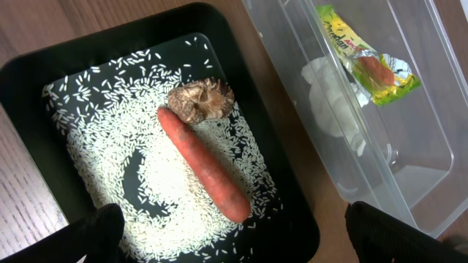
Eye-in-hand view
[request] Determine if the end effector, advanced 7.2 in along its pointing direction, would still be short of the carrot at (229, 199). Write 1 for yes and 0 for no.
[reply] 0
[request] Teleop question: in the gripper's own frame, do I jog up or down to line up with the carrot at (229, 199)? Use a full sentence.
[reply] In the gripper's frame, pointing straight at the carrot at (229, 199) requires the gripper to move down.
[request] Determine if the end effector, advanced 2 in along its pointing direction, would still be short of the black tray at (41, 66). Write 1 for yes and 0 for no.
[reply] 1
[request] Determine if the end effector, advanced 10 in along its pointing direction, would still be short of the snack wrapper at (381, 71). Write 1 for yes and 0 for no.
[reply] 0
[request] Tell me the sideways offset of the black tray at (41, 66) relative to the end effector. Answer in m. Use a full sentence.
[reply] The left/right gap between the gripper fingers and the black tray at (41, 66) measures 0.156 m to the left.
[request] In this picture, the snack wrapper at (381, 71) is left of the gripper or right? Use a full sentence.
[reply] The snack wrapper at (381, 71) lies to the gripper's right.
